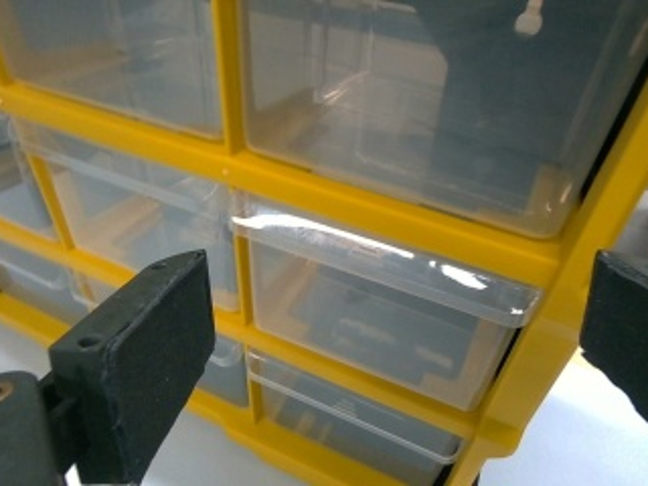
(1) Is point column 146, row 148 nearer than 10 cm to the camera or not?
Solution: No
(2) Farther one, point column 462, row 381 or point column 495, row 310? Reply in plain English.
Solution: Ranking point column 462, row 381 and point column 495, row 310 by depth, the farther comes out as point column 462, row 381.
(3) how far past point column 148, row 446 is point column 517, row 132, depth-wise
Roughly is fine. Reply in plain English.
Solution: Seen from the camera, point column 517, row 132 lies further off than point column 148, row 446 by about 5 cm.
(4) depth of point column 9, row 211 relative to point column 67, row 114, how much more
Roughly is fine. Reply in plain English.
Solution: The distance from the camera to point column 9, row 211 exceeds that to point column 67, row 114 by 8 cm.
(5) Please estimate how far point column 9, row 211 lies from point column 517, row 132. Roughly is fine. Reply in plain English.
Solution: distance from point column 9, row 211 to point column 517, row 132 is roughly 29 cm
(6) Determine the distance from point column 146, row 148 to point column 67, row 114. Roughly is fine. Reply in plain English.
Solution: Measured point to point, point column 146, row 148 and point column 67, row 114 are 4 cm apart.
(7) how far is point column 495, row 310 from point column 148, row 446 in real life
Roughly is fine. Reply in plain English.
Solution: The distance from point column 148, row 446 to point column 495, row 310 is 11 cm.
